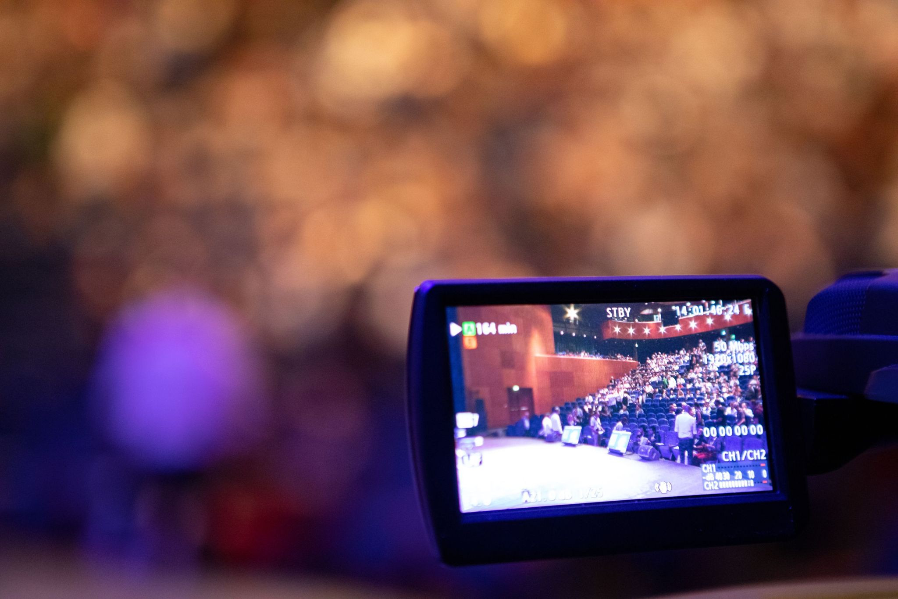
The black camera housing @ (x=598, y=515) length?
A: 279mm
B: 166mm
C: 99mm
C
